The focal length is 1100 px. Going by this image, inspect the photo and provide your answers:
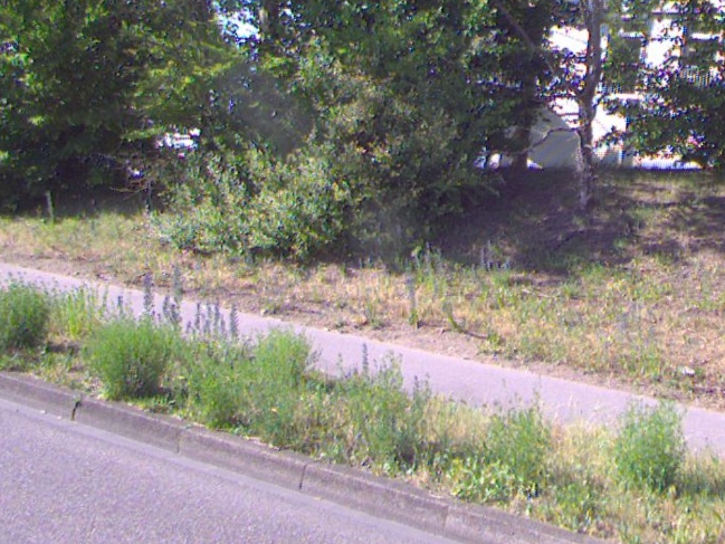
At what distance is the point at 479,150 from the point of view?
51.2 feet

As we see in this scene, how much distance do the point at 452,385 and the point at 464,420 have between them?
75.6 inches

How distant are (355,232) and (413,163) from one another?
113 cm

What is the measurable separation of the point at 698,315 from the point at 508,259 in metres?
2.52

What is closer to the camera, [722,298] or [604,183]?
[722,298]

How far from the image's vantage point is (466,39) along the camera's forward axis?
15.8 m

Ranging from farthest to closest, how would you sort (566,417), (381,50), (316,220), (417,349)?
(381,50)
(316,220)
(417,349)
(566,417)

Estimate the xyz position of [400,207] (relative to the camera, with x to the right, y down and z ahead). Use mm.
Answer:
(506, -778, 13776)

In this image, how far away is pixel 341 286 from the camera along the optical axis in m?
13.3

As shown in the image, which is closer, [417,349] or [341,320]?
[417,349]

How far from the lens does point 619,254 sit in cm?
1293

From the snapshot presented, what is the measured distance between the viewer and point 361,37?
49.3 feet

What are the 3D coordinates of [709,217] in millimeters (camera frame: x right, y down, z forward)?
(4371, -661, 13437)

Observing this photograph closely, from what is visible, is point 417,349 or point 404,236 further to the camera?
point 404,236

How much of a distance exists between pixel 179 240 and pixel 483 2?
5173mm

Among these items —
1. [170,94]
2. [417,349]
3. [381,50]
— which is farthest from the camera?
[170,94]

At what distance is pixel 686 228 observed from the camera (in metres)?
13.2

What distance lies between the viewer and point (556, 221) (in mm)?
14039

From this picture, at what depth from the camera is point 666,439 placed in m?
6.06

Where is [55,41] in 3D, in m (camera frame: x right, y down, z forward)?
(-4.36, -3.20, 16.57)

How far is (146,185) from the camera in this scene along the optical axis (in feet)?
61.1

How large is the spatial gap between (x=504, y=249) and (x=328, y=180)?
2.37 metres

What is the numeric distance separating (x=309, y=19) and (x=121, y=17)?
3.24 meters
